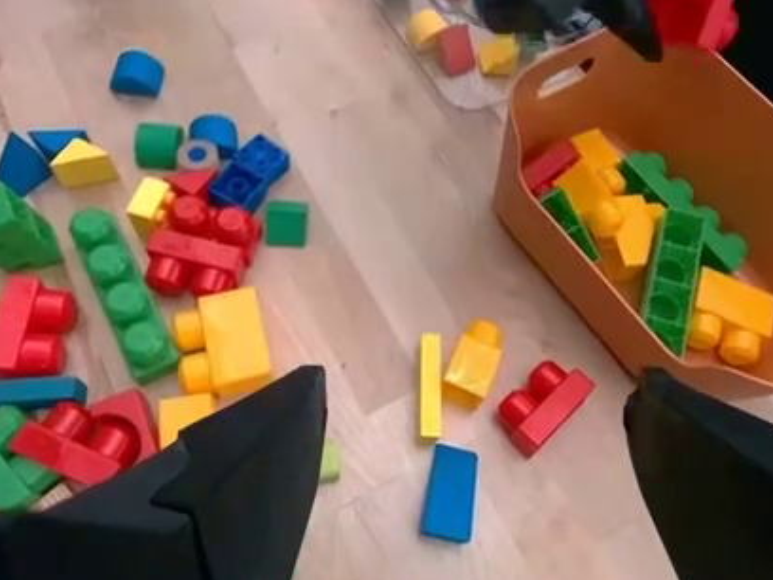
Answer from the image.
### Would turning the camera to the right make the small green block located at [137, 323] drift toward the edge of the frame?
yes

### Sweeping a sheet leftward across the whole view, which ends up covered first: the small green block located at [137, 323] or the blue block located at [448, 518]?
the blue block

